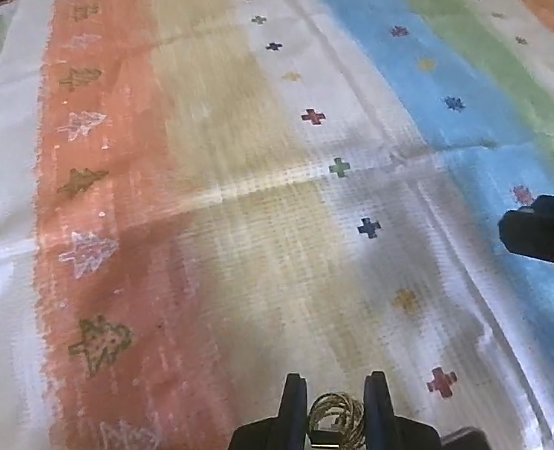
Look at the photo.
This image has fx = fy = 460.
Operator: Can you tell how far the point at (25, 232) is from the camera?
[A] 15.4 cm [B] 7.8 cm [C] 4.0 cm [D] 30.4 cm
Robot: D
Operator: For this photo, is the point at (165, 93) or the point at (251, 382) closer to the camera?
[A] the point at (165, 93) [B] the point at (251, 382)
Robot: B
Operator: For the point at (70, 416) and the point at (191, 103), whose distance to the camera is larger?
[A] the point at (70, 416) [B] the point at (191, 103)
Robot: B
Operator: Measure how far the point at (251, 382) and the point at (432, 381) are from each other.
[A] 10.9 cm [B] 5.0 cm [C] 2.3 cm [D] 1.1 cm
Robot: A
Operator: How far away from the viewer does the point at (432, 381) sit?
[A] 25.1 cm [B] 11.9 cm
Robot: A
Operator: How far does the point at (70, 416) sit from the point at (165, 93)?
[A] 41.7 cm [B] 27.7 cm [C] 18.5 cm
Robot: B
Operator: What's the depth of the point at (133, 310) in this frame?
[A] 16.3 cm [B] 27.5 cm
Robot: B
